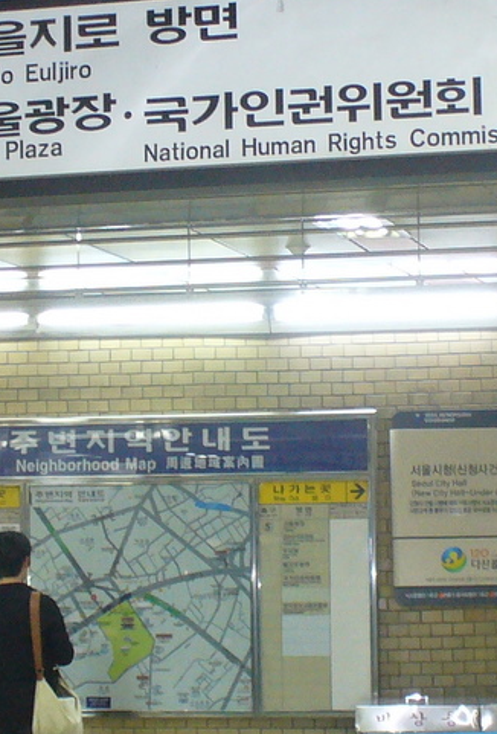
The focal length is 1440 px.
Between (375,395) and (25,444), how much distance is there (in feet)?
7.10

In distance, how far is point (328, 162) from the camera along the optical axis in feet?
11.1

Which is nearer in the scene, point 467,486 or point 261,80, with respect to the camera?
point 261,80

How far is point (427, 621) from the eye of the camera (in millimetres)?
8418

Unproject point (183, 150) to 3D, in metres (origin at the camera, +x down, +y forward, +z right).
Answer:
(-0.52, 3.47, -0.16)

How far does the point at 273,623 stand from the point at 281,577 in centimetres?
27

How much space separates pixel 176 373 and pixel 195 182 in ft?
17.7

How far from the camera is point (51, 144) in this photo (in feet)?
11.7

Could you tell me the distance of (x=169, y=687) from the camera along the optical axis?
859cm

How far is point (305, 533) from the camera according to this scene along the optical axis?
8.52m

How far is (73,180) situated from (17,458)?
217 inches

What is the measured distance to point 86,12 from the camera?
11.8ft

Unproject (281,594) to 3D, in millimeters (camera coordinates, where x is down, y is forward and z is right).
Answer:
(1350, 8527, 195)

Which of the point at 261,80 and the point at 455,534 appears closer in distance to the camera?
the point at 261,80

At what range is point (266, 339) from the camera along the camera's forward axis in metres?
8.73

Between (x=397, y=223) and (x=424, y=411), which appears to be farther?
(x=424, y=411)

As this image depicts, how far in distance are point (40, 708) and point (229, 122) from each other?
429cm

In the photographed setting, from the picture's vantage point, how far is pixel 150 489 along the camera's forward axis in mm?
8707

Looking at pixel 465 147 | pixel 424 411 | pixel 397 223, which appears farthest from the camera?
pixel 424 411

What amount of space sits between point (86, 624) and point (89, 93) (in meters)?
5.65

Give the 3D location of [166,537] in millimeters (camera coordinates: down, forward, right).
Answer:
(1029, 8677, -491)

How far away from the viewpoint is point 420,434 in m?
8.48

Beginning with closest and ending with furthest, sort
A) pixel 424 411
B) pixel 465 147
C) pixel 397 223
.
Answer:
pixel 465 147, pixel 397 223, pixel 424 411
